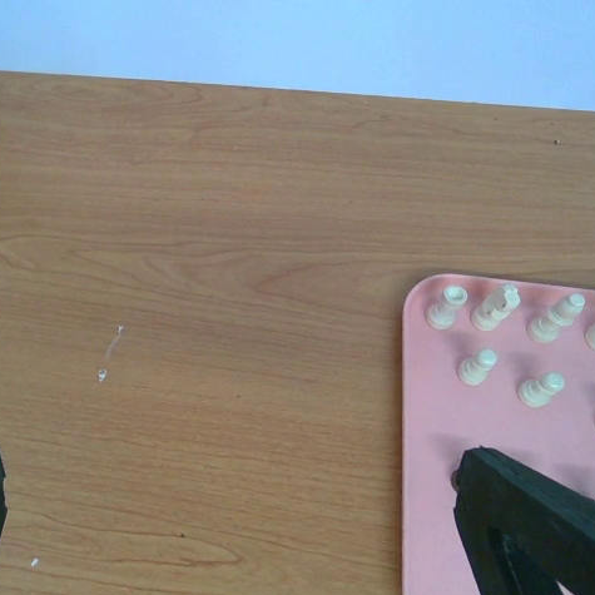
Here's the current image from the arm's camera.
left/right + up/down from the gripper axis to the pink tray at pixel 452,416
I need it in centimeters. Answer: Go 12.9 centimeters right and 10.7 centimeters down.
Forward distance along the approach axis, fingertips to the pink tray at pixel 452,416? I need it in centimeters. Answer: Something like 15.8 centimeters.
